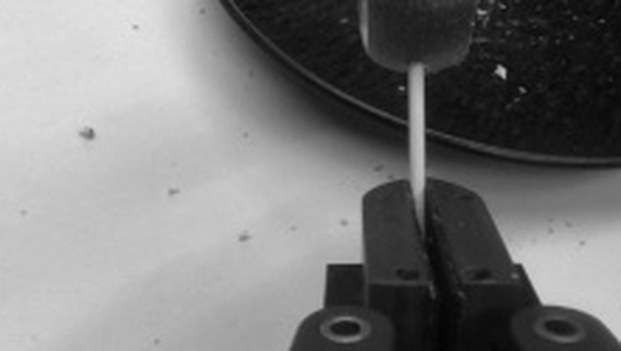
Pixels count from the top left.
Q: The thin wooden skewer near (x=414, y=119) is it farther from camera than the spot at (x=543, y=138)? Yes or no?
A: no
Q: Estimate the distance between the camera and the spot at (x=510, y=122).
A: about 171mm
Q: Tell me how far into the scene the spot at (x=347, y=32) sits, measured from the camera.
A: about 196mm
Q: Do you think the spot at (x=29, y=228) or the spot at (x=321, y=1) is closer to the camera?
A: the spot at (x=29, y=228)
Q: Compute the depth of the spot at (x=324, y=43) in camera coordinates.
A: about 184mm
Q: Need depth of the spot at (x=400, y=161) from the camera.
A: about 180mm
